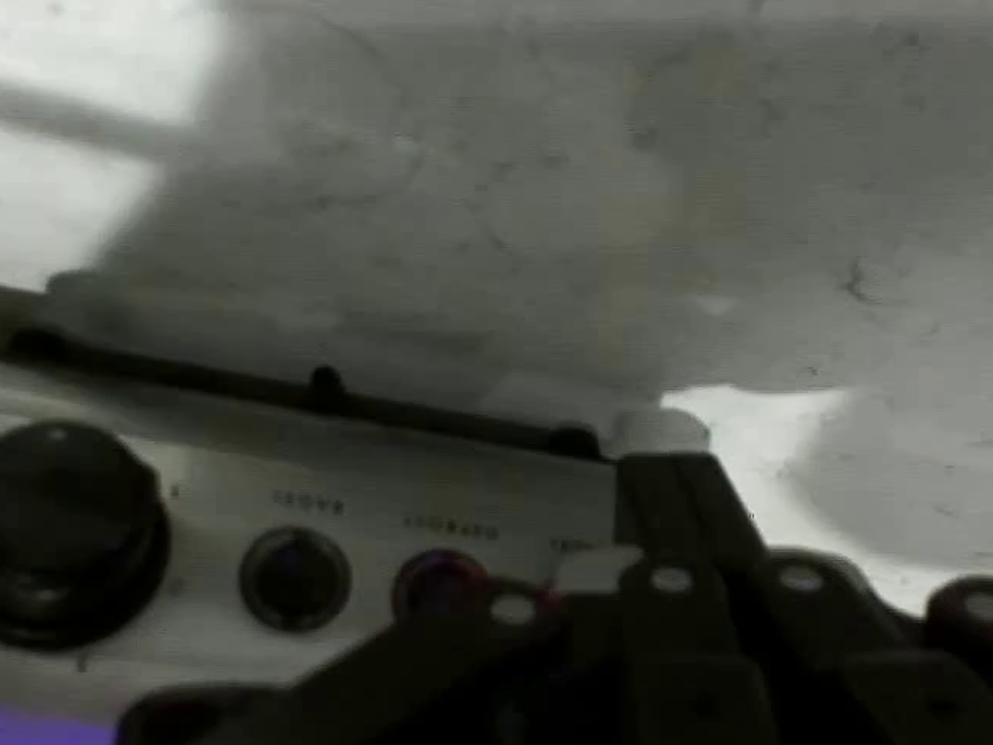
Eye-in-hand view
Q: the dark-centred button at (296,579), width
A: roughly 0.7 inches
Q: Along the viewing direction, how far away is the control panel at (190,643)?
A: roughly 6.4 inches
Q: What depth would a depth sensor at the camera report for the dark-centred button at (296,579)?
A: roughly 6.7 inches
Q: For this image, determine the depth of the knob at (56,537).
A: roughly 6.0 inches
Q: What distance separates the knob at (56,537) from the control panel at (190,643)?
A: roughly 1.0 inches
